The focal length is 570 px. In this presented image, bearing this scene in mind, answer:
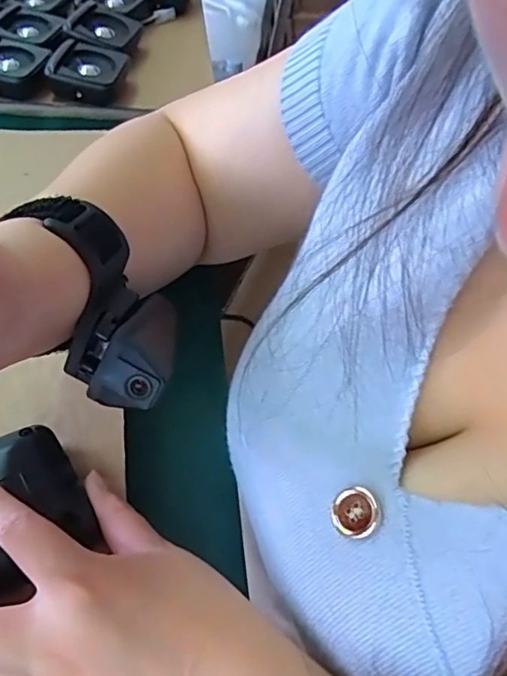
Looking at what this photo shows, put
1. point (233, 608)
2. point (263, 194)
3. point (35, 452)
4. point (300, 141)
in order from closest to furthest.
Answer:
point (233, 608), point (35, 452), point (300, 141), point (263, 194)

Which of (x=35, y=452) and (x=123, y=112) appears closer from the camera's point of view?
(x=35, y=452)

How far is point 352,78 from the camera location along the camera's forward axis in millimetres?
261

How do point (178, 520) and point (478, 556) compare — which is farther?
point (178, 520)

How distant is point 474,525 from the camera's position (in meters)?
0.183

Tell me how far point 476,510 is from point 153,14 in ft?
2.086

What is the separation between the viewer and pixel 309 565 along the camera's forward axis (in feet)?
0.704

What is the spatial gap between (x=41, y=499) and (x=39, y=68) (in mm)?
409

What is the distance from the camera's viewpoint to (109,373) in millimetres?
223

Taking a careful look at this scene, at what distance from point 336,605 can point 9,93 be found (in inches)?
19.11

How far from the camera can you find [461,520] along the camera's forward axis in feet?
0.612

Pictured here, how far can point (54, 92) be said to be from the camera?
1.628 ft

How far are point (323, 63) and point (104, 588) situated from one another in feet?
0.788

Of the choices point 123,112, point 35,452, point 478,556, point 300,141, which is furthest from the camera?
point 123,112

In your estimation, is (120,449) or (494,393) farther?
(120,449)

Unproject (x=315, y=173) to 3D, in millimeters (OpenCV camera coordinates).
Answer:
(26, -78, 291)

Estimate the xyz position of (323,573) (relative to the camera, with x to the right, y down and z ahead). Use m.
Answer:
(0.023, 0.086, 0.209)

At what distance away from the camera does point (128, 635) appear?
0.187m

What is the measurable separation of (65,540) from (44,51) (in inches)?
18.64

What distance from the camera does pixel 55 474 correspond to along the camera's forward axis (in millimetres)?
250

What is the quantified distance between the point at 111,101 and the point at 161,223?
267 mm

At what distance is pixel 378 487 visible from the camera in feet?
0.684

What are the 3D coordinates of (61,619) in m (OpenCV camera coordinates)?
(-0.069, 0.100, 0.188)
